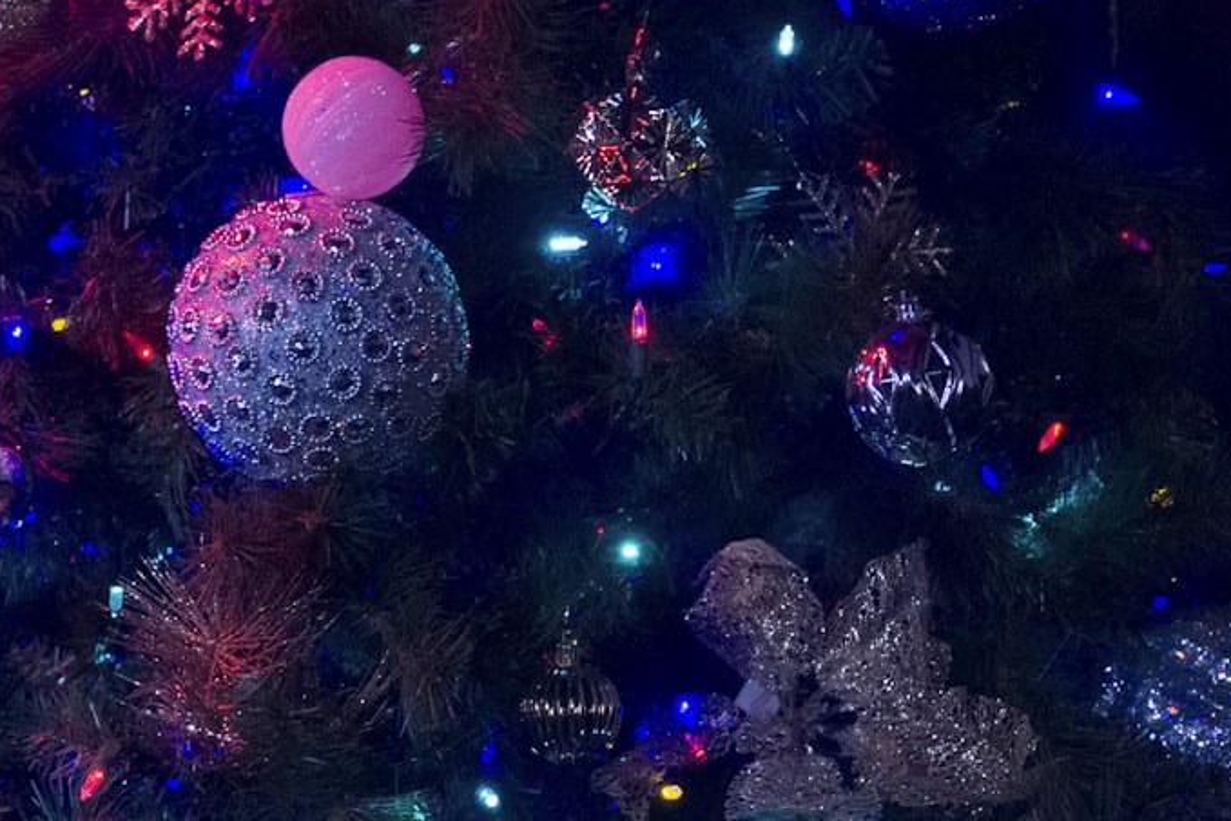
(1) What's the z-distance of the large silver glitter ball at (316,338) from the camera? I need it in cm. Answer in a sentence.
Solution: From the viewpoint of this photo, the large silver glitter ball at (316,338) is 92.4 centimeters away.
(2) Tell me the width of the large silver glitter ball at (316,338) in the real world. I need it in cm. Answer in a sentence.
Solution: The true width of the large silver glitter ball at (316,338) is 14.7 centimeters.
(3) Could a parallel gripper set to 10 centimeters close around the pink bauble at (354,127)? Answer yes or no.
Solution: Yes
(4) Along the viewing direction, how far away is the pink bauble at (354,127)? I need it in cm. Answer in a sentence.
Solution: Along the camera's viewing axis, the pink bauble at (354,127) is 94.4 centimeters out.
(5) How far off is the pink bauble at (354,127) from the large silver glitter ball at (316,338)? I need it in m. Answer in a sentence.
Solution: The pink bauble at (354,127) lies at a distance from the large silver glitter ball at (316,338) of about 0.108 meters.
